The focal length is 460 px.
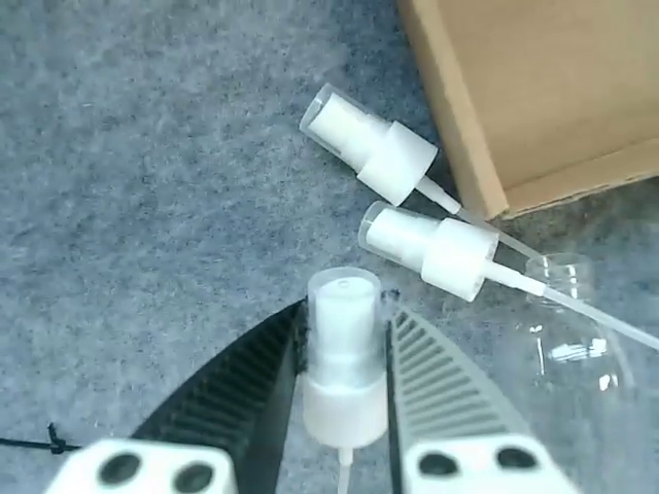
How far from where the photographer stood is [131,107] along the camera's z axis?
6.61 inches

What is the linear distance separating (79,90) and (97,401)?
122 millimetres

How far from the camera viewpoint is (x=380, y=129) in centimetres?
14.3

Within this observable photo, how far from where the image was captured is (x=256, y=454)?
0.086 m

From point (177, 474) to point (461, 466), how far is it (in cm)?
4.5

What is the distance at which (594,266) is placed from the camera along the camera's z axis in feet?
0.527

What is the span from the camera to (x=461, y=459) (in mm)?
75

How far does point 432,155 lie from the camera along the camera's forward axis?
14.2cm

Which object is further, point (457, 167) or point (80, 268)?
point (80, 268)

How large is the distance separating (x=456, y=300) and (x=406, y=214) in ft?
0.134

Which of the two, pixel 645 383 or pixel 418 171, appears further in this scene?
pixel 645 383

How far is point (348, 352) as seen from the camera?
0.120 m

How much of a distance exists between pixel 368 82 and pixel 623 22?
0.081 meters

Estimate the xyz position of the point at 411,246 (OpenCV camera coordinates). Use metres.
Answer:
(0.025, 0.000, 0.142)

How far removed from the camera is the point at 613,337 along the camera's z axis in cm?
16.4

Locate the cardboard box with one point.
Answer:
(484,135)

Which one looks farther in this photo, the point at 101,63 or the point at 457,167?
the point at 101,63

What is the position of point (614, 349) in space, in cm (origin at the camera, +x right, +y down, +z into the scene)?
(10.1, 3.7, 16.5)
